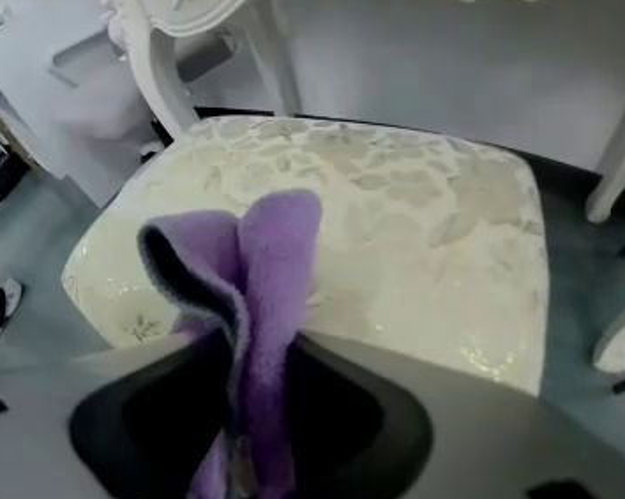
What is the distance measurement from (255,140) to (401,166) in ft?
0.406

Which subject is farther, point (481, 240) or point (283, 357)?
point (481, 240)

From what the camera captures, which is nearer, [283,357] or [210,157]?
[283,357]

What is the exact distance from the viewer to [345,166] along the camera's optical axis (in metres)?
0.184

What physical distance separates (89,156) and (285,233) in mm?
1055

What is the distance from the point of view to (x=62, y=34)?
0.438 metres

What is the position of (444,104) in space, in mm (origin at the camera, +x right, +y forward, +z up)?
(352, 607, 352)

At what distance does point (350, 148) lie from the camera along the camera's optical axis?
0.638 ft

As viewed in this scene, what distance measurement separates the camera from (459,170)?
171mm

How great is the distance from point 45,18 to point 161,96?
27.56 inches

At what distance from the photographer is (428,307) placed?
0.130 m

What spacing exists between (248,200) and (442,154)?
0.468 feet

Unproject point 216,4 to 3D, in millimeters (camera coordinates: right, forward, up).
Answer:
(-91, 196, 258)

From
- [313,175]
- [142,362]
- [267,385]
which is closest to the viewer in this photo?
[142,362]

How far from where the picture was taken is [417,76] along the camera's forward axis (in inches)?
22.53

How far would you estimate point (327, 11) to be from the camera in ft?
1.642

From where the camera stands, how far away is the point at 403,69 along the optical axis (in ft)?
1.870

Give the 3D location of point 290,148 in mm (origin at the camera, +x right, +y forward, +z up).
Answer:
(-16, 202, 80)

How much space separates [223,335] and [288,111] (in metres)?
0.793

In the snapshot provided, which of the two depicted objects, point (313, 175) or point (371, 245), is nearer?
point (371, 245)

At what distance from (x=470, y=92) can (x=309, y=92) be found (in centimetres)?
44.6

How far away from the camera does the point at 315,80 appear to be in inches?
26.88

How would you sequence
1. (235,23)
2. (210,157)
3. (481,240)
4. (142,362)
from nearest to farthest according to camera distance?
(142,362)
(481,240)
(210,157)
(235,23)
